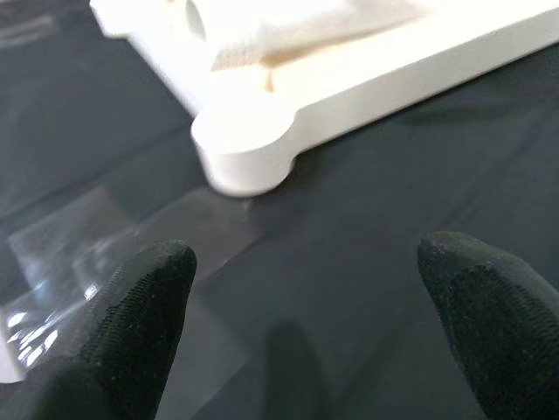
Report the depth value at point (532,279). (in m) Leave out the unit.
0.068
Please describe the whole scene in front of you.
A white object with a raised edge and a rounded corner sits on a dark surface at the top of the view, with some pale material on it. Clear, shiny plastic lies on the left. My two dark, textured fingertips reach in from the bottom left and bottom right, with nothing held between them.
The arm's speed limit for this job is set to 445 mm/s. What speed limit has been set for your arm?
My arm's speed limit is 445 mm/s.
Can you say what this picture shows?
It shows two dark, textured gripper fingers over a dark surface, with part of a white frame-like object and some clear plastic film nearby.
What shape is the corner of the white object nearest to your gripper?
It is rounded, like a short cylinder.
